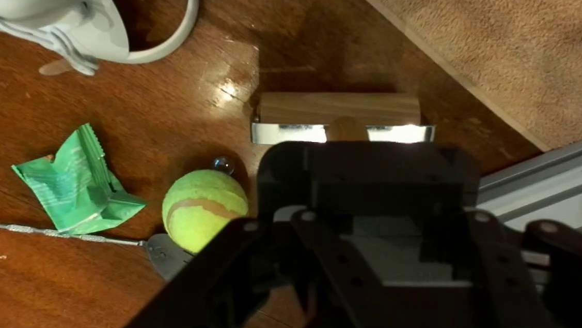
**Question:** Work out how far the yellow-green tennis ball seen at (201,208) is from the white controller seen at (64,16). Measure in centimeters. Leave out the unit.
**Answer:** 13.8

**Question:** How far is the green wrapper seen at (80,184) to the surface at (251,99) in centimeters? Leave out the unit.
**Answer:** 13.7

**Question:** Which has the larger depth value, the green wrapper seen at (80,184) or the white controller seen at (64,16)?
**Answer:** green wrapper

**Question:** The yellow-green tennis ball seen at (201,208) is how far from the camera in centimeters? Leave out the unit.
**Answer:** 26.5

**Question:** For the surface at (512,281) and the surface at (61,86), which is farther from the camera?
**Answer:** surface at (61,86)

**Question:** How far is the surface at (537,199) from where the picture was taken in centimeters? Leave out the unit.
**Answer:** 30.3

